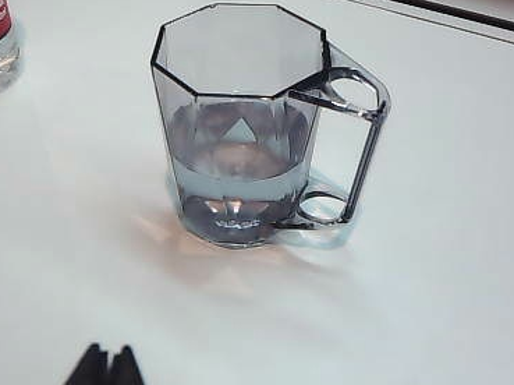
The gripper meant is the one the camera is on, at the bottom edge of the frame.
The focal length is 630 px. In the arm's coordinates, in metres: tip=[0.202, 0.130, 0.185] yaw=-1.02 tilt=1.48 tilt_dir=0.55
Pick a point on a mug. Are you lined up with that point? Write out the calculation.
Mug: pixel (255, 122)
Going straight down, the gripper lands: below the picture
Gap right in the picture ≈ 0.040 m
Gap up in the picture ≈ 0.160 m
Picture right, in the arm's axes = (cos(yaw), sin(yaw)) = (cos(-1.02), sin(-1.02)) = (0.523, -0.852)
Picture up, in the arm's axes = (-sin(yaw), cos(yaw)) = (0.852, 0.523)
Move = gap right · picture right + gap up · picture up = 0.040 · (0.523, -0.852) + 0.160 · (0.852, 0.523) = (0.157, 0.050) m
Goal = tip + move = (0.202, 0.130) + (0.157, 0.050) = (0.359, 0.180) m
Length of the move = √(0.157² + 0.050²) = 0.165 m
Lined up (within 0.02 m)? 0.165 ≥ 0.02, so no
